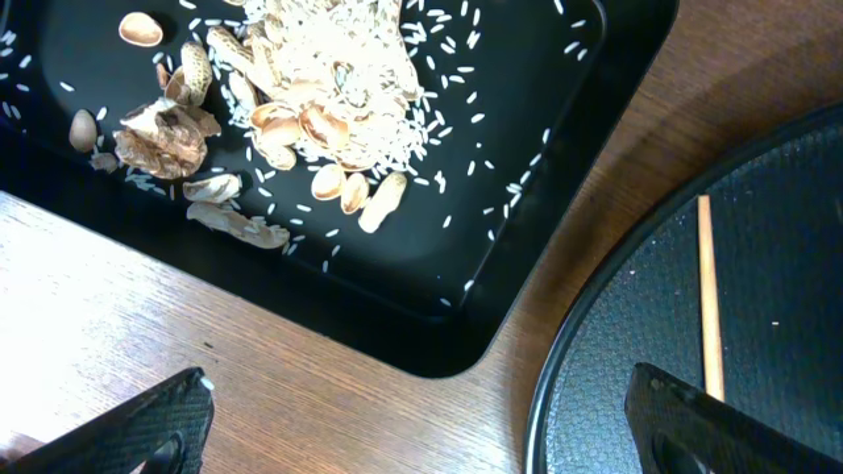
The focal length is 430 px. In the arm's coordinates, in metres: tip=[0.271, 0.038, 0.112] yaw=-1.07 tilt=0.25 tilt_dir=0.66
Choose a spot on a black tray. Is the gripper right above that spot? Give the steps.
Black tray: pixel (370, 303)
Going straight down, the gripper lands at: (431, 256)
Gap right in the image ≈ -0.030 m
Gap up in the image ≈ -0.024 m
Image right, in the arm's axes = (cos(yaw), sin(yaw)) = (cos(-1.07), sin(-1.07)) = (0.480, -0.877)
Image up, in the arm's axes = (-sin(yaw), cos(yaw)) = (0.877, 0.480)
Move = gap right × image right + gap up × image up = -0.030 × (0.480, -0.877) + (-0.024) × (0.877, 0.480) = (-0.035, 0.015) m
Target = tip + move = (0.271, 0.038) + (-0.035, 0.015) = (0.236, 0.053) m
Length of the move = √((-0.035)² + 0.015²) = 0.038 m
Lined up (within 0.02 m)? 0.038 ≥ 0.02, so no
